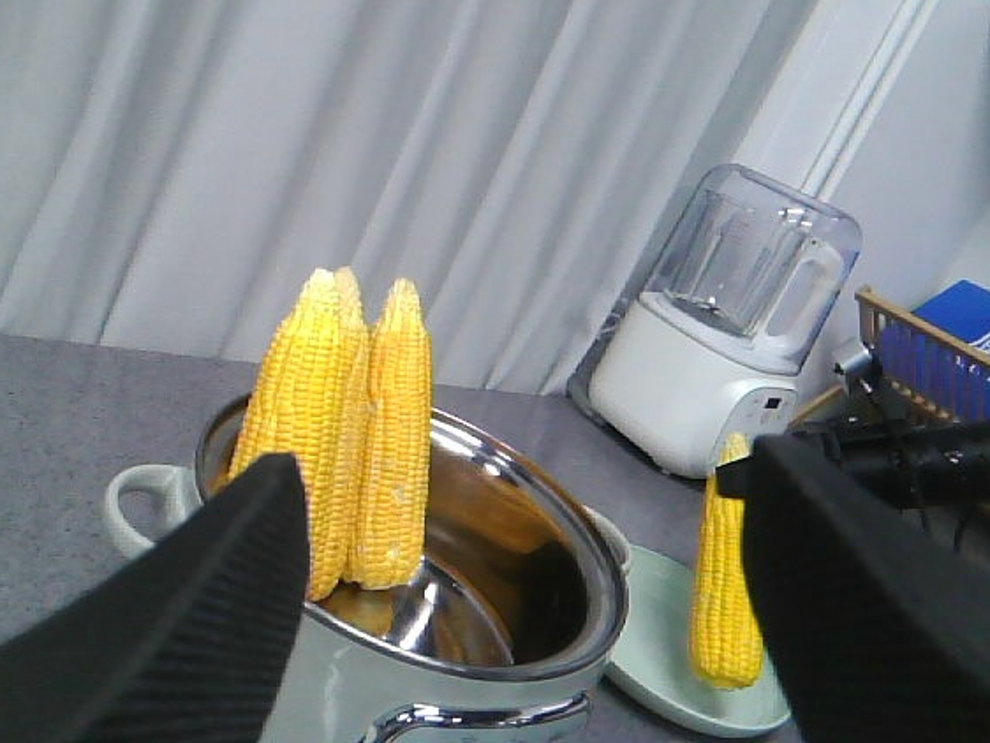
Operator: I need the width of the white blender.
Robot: I'd say 21.4 cm.
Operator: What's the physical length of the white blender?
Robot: I make the white blender about 36.5 cm.
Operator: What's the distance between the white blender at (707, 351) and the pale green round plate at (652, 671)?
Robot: They're about 42.3 cm apart.
